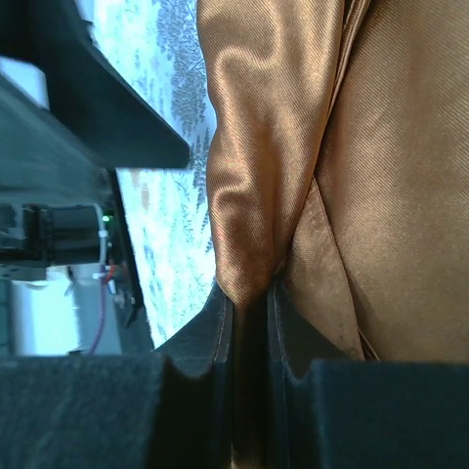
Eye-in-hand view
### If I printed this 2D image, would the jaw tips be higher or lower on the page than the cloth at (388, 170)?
Lower.

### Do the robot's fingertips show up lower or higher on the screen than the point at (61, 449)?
Higher.

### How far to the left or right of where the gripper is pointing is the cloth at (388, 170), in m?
Right by 0.037m.

